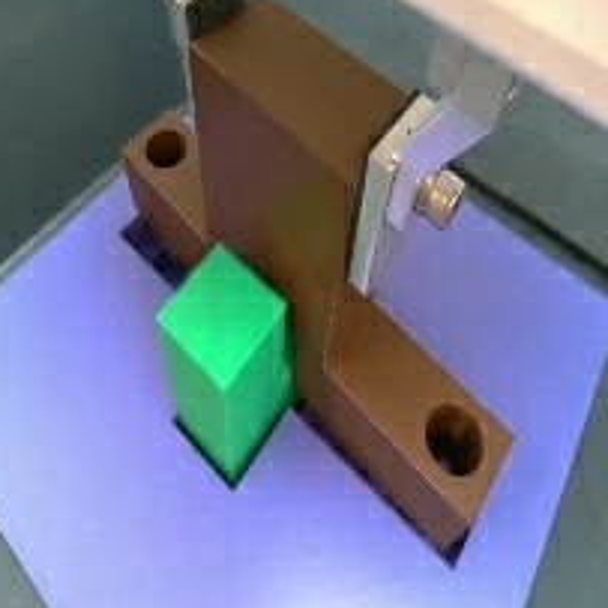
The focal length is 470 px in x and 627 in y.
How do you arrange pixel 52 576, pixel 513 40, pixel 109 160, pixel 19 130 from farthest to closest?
pixel 109 160, pixel 19 130, pixel 52 576, pixel 513 40

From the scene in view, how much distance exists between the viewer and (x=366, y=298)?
177 millimetres

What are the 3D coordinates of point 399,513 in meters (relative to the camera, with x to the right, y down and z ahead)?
(0.036, 0.059, 0.182)

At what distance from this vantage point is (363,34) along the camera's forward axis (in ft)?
1.163

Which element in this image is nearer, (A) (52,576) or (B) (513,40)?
(B) (513,40)

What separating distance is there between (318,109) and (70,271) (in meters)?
0.148

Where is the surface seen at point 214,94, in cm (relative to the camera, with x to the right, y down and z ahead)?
(-2.6, -4.6, 13.4)

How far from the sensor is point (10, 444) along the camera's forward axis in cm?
17.4

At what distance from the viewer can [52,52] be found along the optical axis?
0.263 meters

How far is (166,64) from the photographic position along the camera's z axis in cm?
33.2

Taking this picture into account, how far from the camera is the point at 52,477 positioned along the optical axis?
17.1cm

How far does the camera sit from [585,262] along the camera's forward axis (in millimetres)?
319

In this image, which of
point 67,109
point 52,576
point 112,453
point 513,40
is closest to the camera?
point 513,40

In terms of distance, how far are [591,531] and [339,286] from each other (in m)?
0.185

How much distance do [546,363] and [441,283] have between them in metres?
0.051

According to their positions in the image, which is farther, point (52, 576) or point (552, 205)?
point (552, 205)

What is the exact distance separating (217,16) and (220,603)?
143 mm

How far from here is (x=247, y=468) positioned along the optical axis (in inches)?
7.59

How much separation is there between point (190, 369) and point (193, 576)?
0.058 m

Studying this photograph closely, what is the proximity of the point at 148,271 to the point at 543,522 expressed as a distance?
18.2 cm

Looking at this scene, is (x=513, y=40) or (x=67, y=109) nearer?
(x=513, y=40)

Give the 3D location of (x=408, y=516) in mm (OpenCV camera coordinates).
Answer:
(39, 60, 182)

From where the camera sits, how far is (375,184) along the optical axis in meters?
0.110
